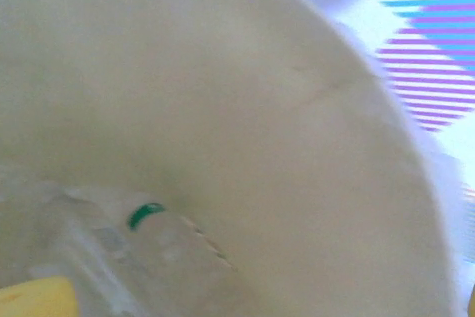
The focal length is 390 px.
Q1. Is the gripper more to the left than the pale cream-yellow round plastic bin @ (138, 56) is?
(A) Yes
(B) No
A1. (B)

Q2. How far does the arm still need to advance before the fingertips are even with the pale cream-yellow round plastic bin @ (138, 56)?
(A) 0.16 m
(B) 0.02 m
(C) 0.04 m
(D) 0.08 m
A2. (A)

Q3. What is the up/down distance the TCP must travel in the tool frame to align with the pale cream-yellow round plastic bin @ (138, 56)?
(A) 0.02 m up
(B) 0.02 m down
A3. (A)

